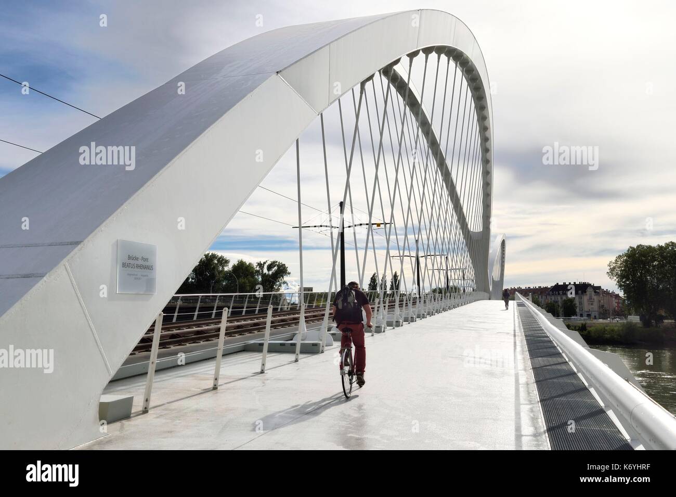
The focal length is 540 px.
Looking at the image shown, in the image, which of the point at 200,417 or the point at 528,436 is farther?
the point at 200,417

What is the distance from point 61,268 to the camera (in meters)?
3.71

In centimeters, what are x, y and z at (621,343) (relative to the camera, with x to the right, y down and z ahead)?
(3230, 1080, 6134)

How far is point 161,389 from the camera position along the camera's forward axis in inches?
231

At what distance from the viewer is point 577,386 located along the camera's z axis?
5.25 m

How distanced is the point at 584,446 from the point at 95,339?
136 inches

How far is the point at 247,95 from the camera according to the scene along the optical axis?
5762 millimetres

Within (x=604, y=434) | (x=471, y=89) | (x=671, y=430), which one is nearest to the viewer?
(x=671, y=430)

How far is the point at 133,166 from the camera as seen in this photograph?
4.76 m

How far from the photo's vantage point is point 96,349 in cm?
402

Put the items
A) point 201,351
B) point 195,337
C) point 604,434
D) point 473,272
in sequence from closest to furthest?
point 604,434
point 201,351
point 195,337
point 473,272

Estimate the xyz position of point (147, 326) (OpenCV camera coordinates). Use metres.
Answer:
(-1.63, 0.67, 4.61)

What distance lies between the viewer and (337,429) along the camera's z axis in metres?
4.21

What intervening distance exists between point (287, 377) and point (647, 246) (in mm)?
78281

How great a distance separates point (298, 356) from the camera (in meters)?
8.34

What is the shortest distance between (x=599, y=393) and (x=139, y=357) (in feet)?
19.1

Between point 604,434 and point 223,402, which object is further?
point 223,402

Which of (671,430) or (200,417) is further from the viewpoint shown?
(200,417)

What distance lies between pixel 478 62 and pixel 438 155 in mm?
4577

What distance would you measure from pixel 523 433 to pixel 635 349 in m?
62.4

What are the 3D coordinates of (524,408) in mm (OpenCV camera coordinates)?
(1655, 1422, 4773)

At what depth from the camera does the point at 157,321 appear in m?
5.05
